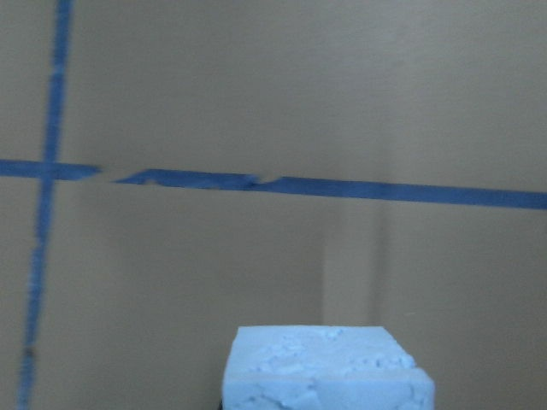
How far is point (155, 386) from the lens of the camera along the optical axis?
236 millimetres

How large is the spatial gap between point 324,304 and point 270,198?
0.232 ft

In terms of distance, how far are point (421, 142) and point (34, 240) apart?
0.787ft

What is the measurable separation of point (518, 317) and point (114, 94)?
0.276m

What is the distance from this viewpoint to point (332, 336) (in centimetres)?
16.3

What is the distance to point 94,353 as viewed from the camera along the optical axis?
23.7cm

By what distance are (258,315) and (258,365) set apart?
0.101 metres

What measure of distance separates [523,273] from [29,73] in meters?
0.321

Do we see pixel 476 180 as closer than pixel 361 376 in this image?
No

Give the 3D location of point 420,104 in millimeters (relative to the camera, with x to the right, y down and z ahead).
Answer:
(87, -59, 236)

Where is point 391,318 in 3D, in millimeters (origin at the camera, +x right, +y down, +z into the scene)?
(69, 68, 234)

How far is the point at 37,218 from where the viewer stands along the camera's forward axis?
23.9 centimetres

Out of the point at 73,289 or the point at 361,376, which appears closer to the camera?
the point at 361,376

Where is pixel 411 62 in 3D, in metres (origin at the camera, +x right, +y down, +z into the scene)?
(0.082, -0.084, 0.236)

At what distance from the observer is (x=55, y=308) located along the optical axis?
238mm

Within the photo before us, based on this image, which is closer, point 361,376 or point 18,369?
point 361,376

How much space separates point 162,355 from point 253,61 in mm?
185

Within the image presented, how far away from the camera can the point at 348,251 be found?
235 millimetres

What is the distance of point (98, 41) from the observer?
240mm

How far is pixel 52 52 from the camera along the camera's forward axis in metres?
0.240

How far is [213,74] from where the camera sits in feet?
0.781
